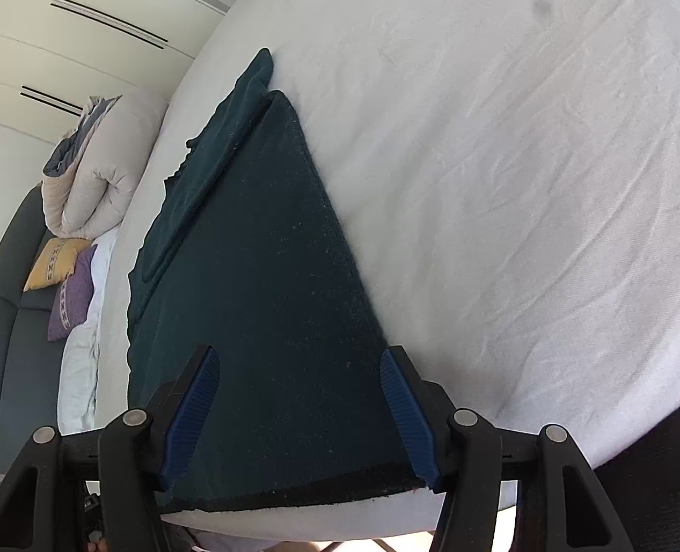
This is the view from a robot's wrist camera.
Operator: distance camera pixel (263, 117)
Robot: Depth: 34.5 centimetres.
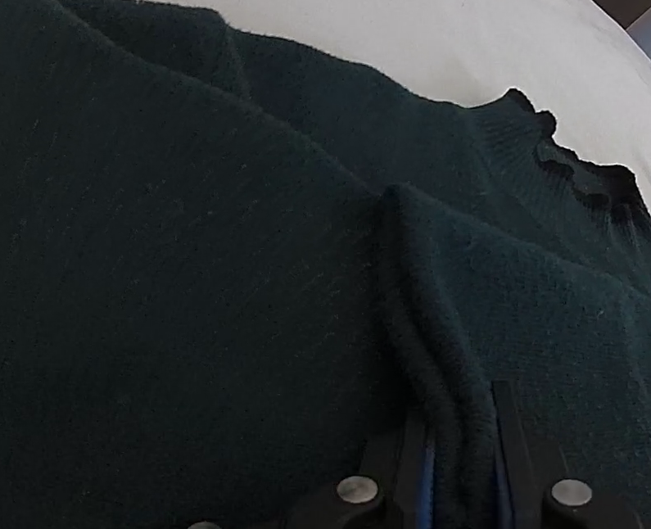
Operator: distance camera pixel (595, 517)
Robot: Depth: 6.0 centimetres.
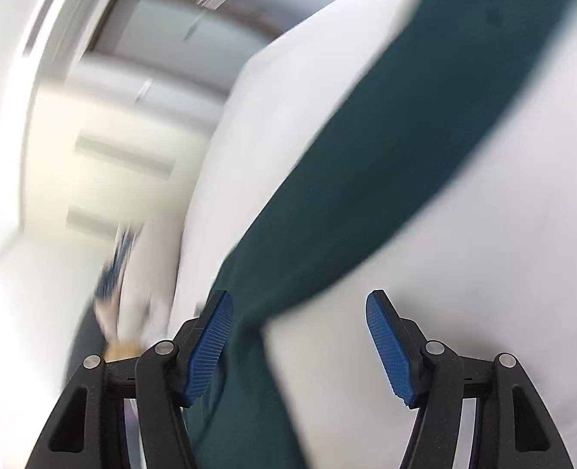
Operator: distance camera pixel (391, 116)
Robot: Depth: 14.4 centimetres.
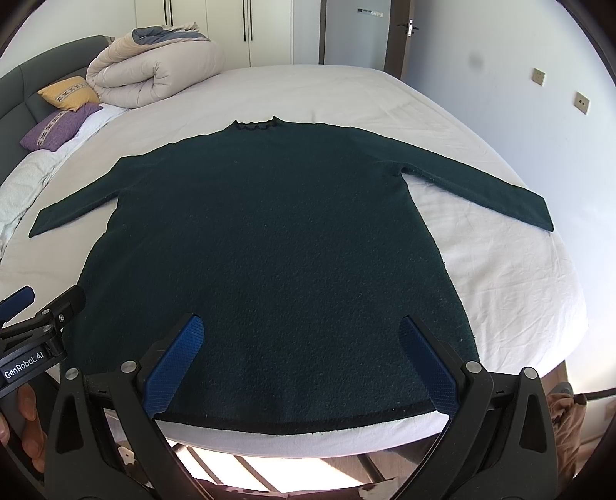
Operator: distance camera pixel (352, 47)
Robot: Depth: 265.8 centimetres.
